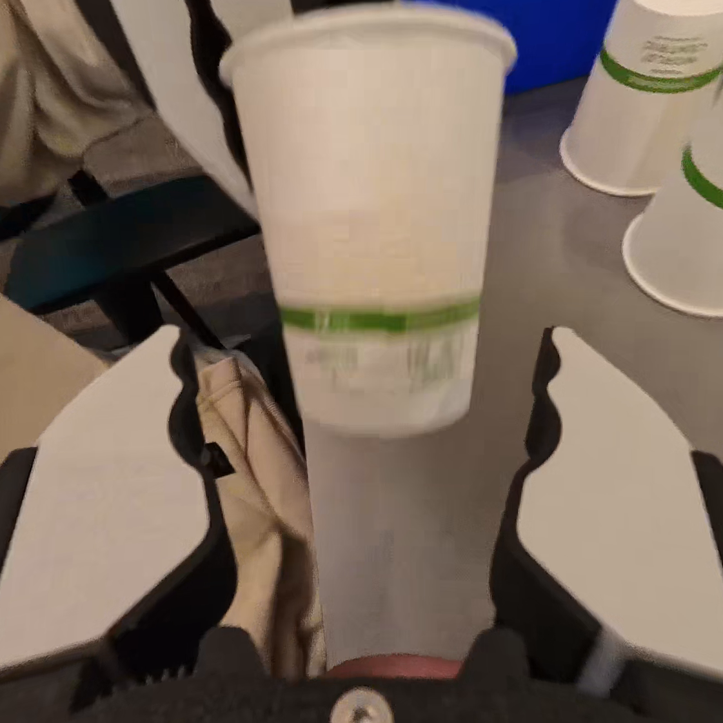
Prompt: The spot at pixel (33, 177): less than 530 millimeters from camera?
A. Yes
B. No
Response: A. Yes

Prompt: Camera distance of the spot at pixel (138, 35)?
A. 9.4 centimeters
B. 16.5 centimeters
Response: B. 16.5 centimeters

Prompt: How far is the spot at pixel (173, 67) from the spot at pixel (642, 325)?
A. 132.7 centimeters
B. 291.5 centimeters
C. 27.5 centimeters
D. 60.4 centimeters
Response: C. 27.5 centimeters

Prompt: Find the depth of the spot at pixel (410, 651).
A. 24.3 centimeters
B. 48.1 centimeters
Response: A. 24.3 centimeters

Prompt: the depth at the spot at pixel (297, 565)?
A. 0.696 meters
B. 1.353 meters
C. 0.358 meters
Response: C. 0.358 meters

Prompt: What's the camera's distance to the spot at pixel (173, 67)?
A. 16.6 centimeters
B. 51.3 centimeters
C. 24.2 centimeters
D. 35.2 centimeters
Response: A. 16.6 centimeters

